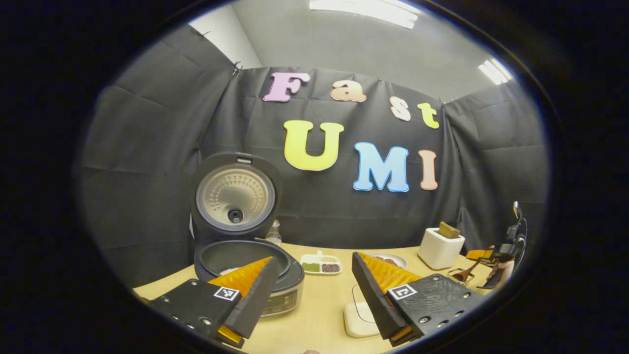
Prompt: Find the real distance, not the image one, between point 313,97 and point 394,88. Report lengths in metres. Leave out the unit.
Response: 0.744

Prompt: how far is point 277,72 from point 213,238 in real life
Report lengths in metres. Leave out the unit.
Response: 1.410

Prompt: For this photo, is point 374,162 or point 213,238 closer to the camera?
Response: point 213,238

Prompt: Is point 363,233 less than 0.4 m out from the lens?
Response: No.

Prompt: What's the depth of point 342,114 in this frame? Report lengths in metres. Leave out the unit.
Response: 0.942

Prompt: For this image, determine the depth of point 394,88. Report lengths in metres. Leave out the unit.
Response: 1.003

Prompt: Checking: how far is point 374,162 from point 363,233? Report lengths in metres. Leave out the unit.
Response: 0.492

